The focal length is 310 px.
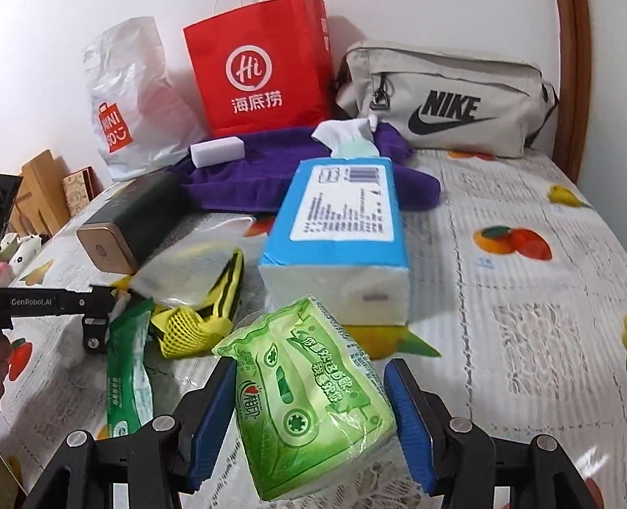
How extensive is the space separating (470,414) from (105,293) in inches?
10.97

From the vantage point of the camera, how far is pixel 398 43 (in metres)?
0.40

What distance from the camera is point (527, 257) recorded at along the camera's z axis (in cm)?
23.3

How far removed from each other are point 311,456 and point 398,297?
0.12 m

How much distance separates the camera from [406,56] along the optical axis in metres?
0.40

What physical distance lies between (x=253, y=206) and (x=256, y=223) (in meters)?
0.02

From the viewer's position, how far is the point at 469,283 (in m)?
0.22

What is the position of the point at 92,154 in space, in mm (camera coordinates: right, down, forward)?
(-690, -336, 754)

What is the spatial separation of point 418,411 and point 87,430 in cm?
22.5

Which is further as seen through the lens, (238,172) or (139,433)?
(238,172)

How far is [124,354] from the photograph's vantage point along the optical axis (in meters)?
0.19

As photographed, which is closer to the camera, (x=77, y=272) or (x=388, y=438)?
(x=388, y=438)

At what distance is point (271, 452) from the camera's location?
3.40 inches

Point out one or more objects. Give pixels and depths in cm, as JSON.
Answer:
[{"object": "blue tissue pack", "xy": [346, 224], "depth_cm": 19.8}, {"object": "light green tissue pack", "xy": [311, 395], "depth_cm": 9.7}]

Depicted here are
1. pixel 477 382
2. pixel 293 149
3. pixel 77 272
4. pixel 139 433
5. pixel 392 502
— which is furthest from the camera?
pixel 293 149

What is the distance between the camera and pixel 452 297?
0.697 feet

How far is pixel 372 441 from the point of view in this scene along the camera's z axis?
82 millimetres

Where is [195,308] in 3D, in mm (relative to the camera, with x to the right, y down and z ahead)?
(-82, 36, 203)
